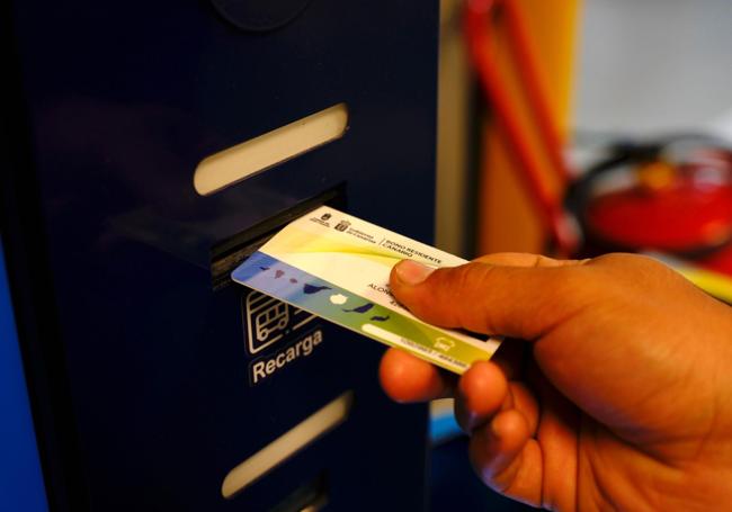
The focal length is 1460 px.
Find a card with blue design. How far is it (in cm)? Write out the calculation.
Position in the image: (356, 283)
Edge pixels: (270, 240), (491, 352)
Apparent span = √((491 - 270)² + (352 - 240)²) = 248 px
Actual span ≈ 8.0 cm
Distance from the camera = focal length × actual span / apparent span = 1460 × 8.0 / 248 = 47.1 cm
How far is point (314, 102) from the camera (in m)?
0.465
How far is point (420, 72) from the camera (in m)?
0.502
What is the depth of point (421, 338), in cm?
46.9
